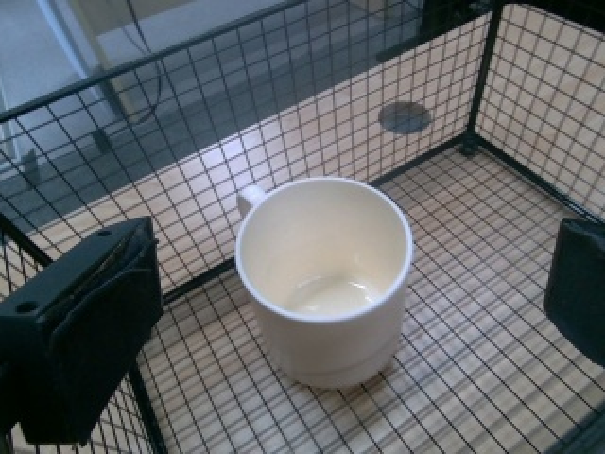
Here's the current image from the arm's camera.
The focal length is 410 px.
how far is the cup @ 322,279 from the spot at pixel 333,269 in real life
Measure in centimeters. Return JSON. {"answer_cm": 1.0}
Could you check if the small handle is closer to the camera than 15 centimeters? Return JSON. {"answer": false}
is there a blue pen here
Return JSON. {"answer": false}
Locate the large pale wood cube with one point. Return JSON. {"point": null}
